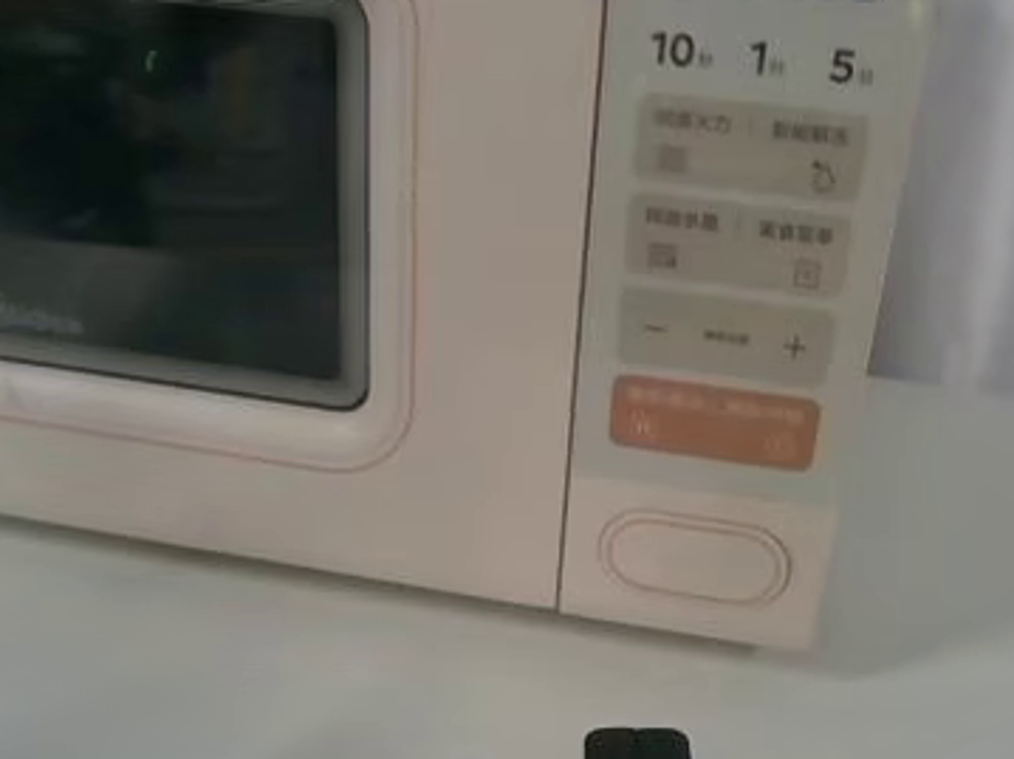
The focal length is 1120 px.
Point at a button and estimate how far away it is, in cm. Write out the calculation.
Position in the image: (659, 551)
Edge pixels: (601, 545), (789, 570)
Apparent span = √((789 - 601)² + (570 - 545)²) = 190 px
Physical span ≈ 5.6 cm
Distance = focal length × physical span / apparent span = 1120 × 5.6 / 190 = 33.0 cm
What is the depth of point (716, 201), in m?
0.291
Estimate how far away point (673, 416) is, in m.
0.318
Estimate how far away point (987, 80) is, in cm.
59.6
